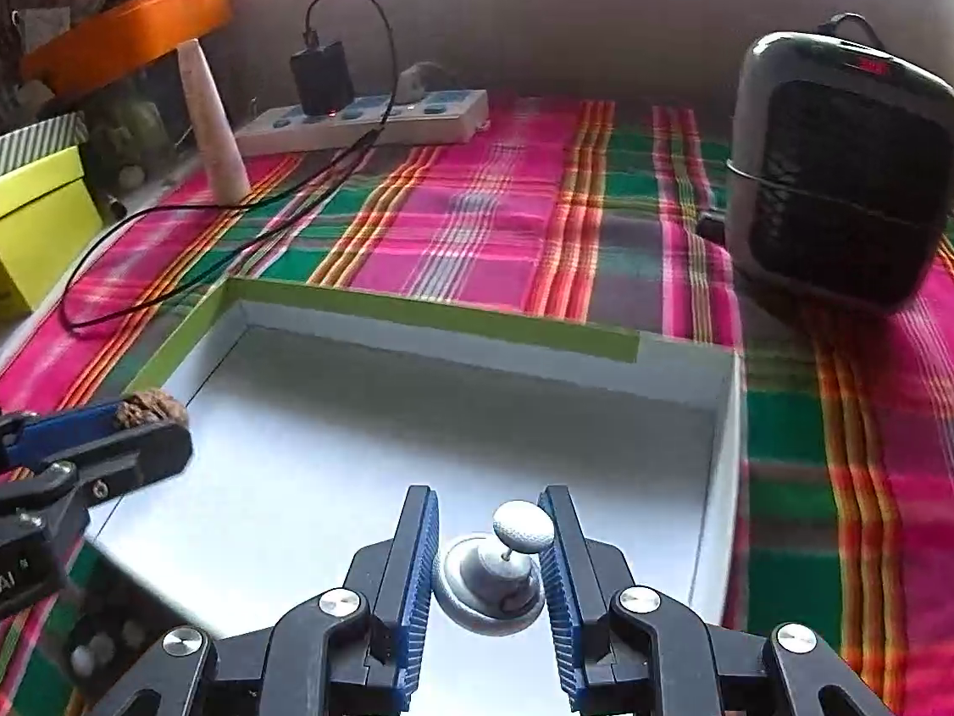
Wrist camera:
Not the length, the width: how wide is the small white golf-ball-headed pin seen at x=524, y=528? Use cm.

1.2 centimetres

Which one is more in the foreground, the small white golf-ball-headed pin seen at x=524, y=528 or the walnut seen at x=153, y=411?

The small white golf-ball-headed pin

So how far away from us is the orange tray seen at x=130, y=27 in this picture? Use cm.

34.8 centimetres

